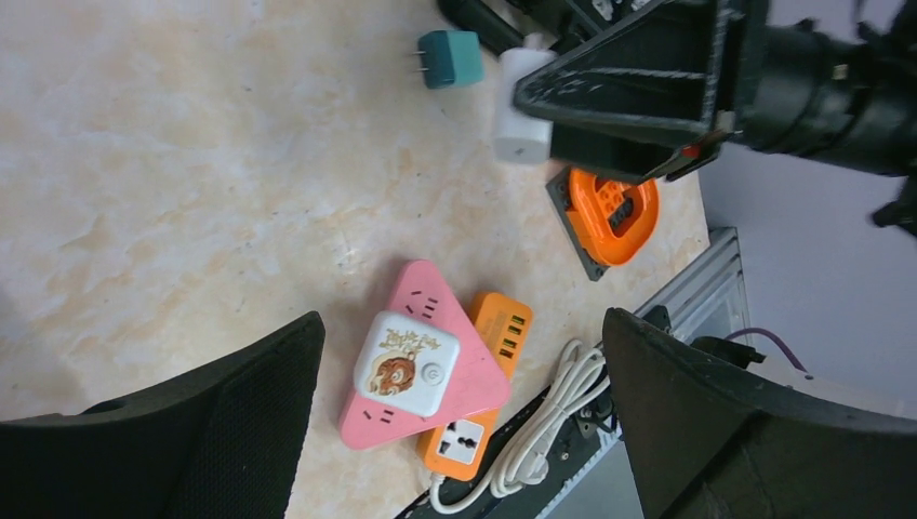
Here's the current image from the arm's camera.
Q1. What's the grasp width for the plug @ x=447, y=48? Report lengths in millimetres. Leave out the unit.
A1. 50

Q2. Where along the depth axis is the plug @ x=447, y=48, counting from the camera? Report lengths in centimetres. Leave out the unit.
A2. 36.8

